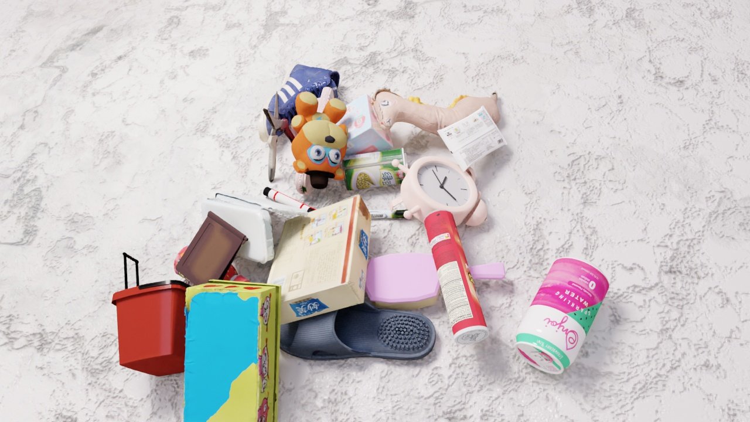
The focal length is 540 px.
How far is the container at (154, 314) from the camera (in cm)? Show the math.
Edges: (137, 259), (131, 369)
True size ≈ 17.7 cm
Apparent size = √((137 - 131)² + (369 - 259)²) = 110 px
Distance = focal length × true size / apparent size = 540 × 17.7 / 110 = 86.9 cm
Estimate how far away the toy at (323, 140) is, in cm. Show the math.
Edges: (312, 93), (312, 188)
True size ≈ 17.2 cm
Apparent size = 188 - 93 = 95 px
Distance = focal length × true size / apparent size = 540 × 17.2 / 95 = 97.8 cm
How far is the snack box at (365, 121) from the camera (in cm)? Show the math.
Edges: (361, 95), (377, 151)
True size ≈ 11.4 cm
Apparent size = √((377 - 361)² + (151 - 95)²) = 58 px
Distance = focal length × true size / apparent size = 540 × 11.4 / 58 = 106.1 cm
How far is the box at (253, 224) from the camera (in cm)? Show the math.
Edges: (201, 205), (306, 213)
True size ≈ 18.6 cm
Apparent size = √((306 - 201)² + (213 - 205)²) = 105 px
Distance = focal length × true size / apparent size = 540 × 18.6 / 105 = 95.7 cm
